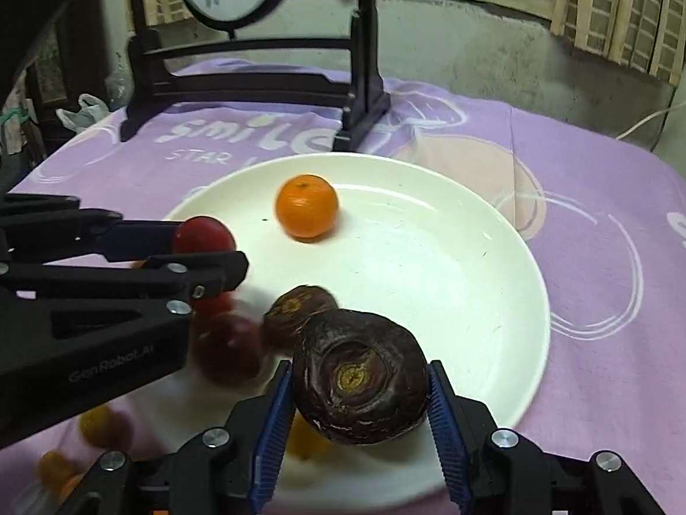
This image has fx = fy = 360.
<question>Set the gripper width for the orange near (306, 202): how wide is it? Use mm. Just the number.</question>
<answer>44</answer>
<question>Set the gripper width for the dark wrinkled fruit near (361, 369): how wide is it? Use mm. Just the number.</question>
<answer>42</answer>
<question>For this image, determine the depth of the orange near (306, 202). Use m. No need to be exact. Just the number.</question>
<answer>0.24</answer>
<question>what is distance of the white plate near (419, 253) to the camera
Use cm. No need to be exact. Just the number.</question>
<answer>25</answer>
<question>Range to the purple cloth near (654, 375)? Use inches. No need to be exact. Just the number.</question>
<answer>7</answer>
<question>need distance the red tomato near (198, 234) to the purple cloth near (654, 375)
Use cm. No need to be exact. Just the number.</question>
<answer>28</answer>
